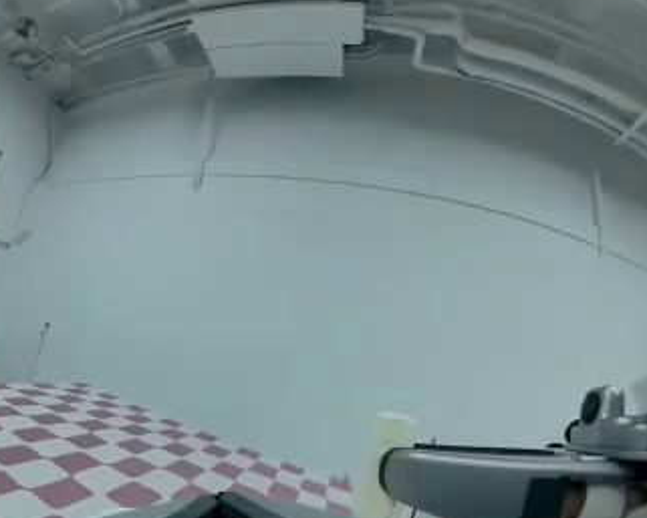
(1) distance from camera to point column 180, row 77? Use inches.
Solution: Close to 95.1 inches.
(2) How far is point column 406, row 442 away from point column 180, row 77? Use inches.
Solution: About 121.0 inches apart.
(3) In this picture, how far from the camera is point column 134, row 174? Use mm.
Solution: Close to 2077 millimeters.
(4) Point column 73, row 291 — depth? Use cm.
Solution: About 174.4 centimeters from the camera.
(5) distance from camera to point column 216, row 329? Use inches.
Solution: The camera is 64.8 inches from point column 216, row 329.
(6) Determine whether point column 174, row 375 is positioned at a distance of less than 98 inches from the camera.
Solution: Yes
